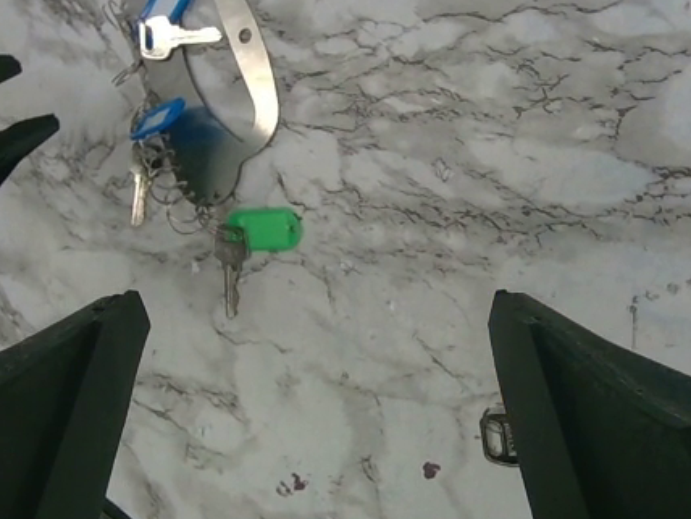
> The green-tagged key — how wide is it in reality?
roughly 0.9 inches
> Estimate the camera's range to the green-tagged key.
It's about 13.3 inches away.
